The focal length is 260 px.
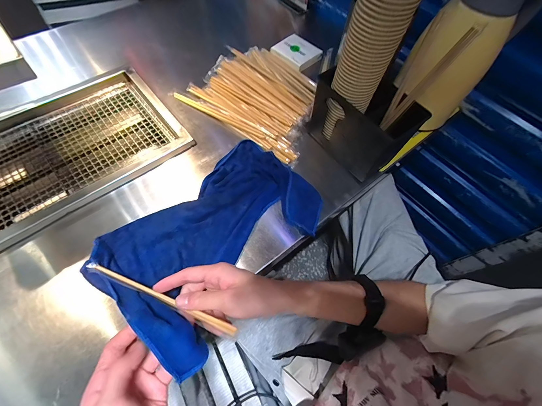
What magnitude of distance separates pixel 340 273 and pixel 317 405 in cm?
49.5

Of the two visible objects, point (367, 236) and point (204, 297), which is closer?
point (204, 297)

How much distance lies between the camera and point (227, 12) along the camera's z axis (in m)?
1.144

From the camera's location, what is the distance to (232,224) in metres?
0.437

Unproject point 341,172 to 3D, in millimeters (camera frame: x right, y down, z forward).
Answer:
(144, -62, 525)

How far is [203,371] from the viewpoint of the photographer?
563 millimetres

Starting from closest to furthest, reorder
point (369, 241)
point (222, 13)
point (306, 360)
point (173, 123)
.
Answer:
point (306, 360)
point (173, 123)
point (369, 241)
point (222, 13)

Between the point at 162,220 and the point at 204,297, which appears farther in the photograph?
the point at 162,220

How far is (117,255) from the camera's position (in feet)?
1.323

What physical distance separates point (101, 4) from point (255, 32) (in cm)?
56.8

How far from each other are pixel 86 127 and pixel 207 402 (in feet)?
2.073

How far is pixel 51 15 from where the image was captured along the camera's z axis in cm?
89.7

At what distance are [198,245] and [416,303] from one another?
13.32 inches

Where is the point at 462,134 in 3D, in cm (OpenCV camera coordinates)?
(46.2, -16.4, 61.9)

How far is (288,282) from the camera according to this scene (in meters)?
0.340

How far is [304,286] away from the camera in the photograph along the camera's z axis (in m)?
0.343

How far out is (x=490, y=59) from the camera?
0.441 m

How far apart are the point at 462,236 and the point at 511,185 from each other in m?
0.234

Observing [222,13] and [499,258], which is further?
[222,13]

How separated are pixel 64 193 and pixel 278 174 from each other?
0.391 metres

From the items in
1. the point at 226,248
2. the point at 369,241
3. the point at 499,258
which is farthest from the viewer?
the point at 499,258

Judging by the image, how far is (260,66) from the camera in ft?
1.981

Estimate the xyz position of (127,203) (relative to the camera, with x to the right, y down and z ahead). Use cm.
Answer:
(-45.3, 0.3, 81.0)
